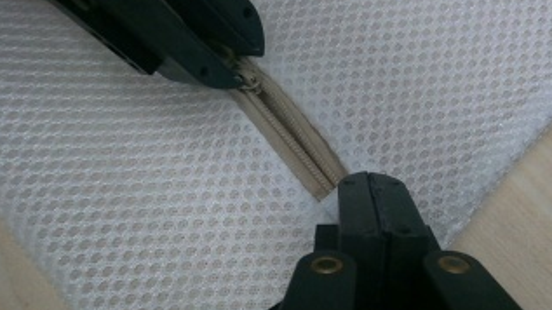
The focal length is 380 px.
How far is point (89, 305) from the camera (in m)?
0.106
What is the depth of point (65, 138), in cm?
11.8
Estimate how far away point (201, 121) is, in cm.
12.1
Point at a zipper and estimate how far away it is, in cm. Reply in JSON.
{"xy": [276, 115], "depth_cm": 12.1}
